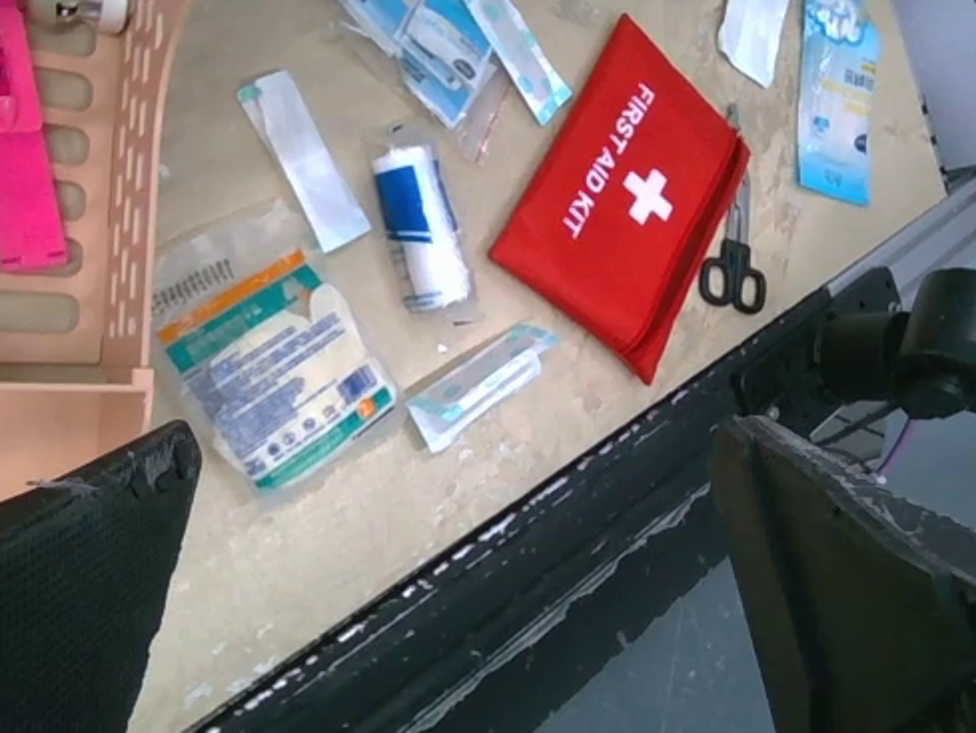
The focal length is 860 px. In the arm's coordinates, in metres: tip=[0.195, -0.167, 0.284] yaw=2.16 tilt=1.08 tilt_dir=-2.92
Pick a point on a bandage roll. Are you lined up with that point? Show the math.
Bandage roll: at (418, 214)
Spot straight below the gripper: (149, 417)
Error right in the picture ≈ 0.115 m
Error up in the picture ≈ 0.101 m
Picture right, in the arm's axes = (cos(yaw), sin(yaw)) = (cos(2.16), sin(2.16)) = (-0.556, 0.831)
Picture up, in the arm's axes = (-sin(yaw), cos(yaw)) = (-0.831, -0.556)
Move = error right × picture right + error up × picture up = 0.115 × (-0.556, 0.831) + 0.101 × (-0.831, -0.556) = (-0.148, 0.039) m
Target = tip + move = (0.195, -0.167) + (-0.148, 0.039) = (0.047, -0.128) m
Length of the move = √((-0.148)² + 0.039²) = 0.153 m
Lined up (within 0.02 m)? 0.153 ≥ 0.02, so no
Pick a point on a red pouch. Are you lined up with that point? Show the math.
Red pouch: at (623, 204)
Spot straight below the gripper: (149, 417)
Error right in the picture ≈ 0.257 m
Error up in the picture ≈ 0.127 m
Picture right, in the arm's axes = (cos(yaw), sin(yaw)) = (cos(2.16), sin(2.16)) = (-0.556, 0.831)
Picture up, in the arm's axes = (-sin(yaw), cos(yaw)) = (-0.831, -0.556)
Move = error right × picture right + error up × picture up = 0.257 × (-0.556, 0.831) + 0.127 × (-0.831, -0.556) = (-0.248, 0.143) m
Target = tip + move = (0.195, -0.167) + (-0.248, 0.143) = (-0.053, -0.024) m
Length of the move = √((-0.248)² + 0.143²) = 0.286 m
Lined up (within 0.02 m)? 0.286 ≥ 0.02, so no
